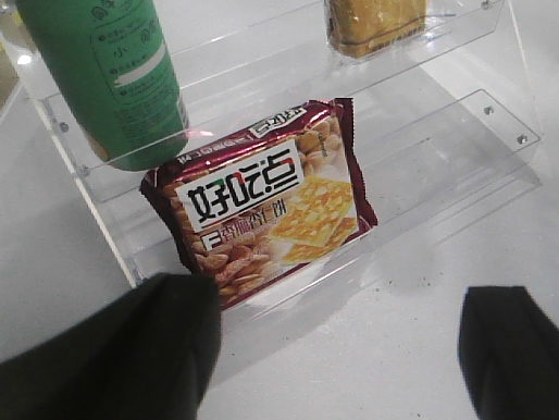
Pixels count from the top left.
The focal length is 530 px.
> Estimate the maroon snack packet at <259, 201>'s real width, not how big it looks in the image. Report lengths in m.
The maroon snack packet at <259, 201>: about 0.135 m.
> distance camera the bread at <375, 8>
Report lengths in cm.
It's 39.0 cm away.
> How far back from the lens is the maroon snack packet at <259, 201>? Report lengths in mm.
About 350 mm from the camera.
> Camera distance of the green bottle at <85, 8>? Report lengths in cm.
Roughly 26.4 cm from the viewpoint.
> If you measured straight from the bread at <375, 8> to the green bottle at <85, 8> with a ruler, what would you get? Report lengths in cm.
~20.0 cm
